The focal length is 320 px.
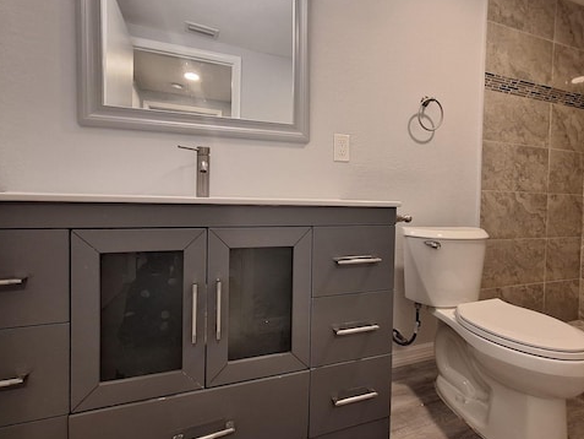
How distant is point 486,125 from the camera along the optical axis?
1.72m

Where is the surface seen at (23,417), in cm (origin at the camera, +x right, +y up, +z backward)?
(-60, -45, -79)

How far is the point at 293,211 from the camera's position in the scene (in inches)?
38.0

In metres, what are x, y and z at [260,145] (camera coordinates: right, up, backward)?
(-0.13, 0.32, -1.39)

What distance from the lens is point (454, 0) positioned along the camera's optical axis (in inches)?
64.0

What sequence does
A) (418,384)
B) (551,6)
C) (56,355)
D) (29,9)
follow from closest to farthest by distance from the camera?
(56,355) < (29,9) < (418,384) < (551,6)

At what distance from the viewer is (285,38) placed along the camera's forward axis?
4.51 feet

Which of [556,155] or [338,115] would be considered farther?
[556,155]

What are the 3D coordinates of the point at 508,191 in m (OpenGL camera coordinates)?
(1.30, 0.17, -1.79)

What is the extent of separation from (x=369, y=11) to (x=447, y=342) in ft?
5.28

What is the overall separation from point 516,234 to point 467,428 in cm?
115

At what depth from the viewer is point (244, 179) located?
4.53 feet

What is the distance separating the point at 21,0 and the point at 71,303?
1057 mm

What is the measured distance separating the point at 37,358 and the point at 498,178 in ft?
6.95

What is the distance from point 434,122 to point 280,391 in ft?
4.86

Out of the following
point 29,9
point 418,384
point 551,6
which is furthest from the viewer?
point 551,6

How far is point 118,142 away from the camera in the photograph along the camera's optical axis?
1.24 meters

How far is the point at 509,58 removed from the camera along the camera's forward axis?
1739 mm

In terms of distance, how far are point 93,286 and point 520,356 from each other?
124 centimetres

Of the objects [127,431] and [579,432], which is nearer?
[127,431]

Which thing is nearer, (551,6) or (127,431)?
(127,431)

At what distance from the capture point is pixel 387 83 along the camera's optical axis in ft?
5.09

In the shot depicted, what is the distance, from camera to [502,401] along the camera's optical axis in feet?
3.65
